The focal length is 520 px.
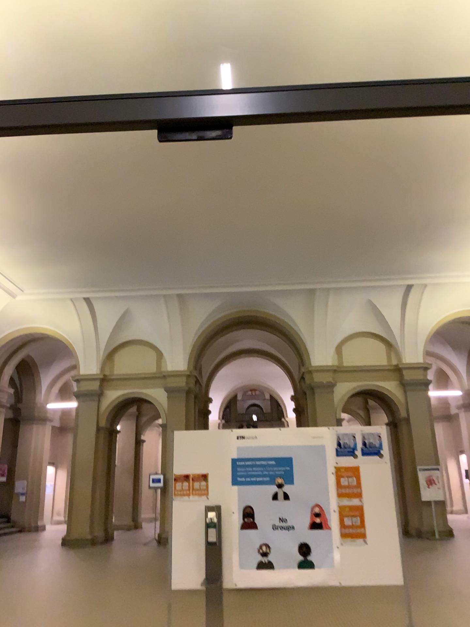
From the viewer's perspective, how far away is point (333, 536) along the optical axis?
4.08 meters

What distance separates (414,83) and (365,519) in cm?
361

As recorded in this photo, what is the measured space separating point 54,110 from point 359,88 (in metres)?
0.80

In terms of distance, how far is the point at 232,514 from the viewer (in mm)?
4156

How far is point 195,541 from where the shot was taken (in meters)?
4.10

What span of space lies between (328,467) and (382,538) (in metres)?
0.66

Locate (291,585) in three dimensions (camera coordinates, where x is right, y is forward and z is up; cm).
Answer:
(44, 398, -213)

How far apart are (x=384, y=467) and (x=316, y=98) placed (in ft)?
11.7

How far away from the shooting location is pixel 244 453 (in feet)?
14.1

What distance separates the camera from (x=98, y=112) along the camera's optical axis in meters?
1.35

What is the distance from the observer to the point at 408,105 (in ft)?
4.35

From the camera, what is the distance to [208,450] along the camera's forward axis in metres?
4.34

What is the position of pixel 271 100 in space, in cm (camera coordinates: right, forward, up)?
(10, 134, 53)

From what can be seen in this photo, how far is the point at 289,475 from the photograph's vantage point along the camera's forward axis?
13.9 ft

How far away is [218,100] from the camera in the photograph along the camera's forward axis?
1347 mm

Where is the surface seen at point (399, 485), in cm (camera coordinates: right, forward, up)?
(135, 425, -145)
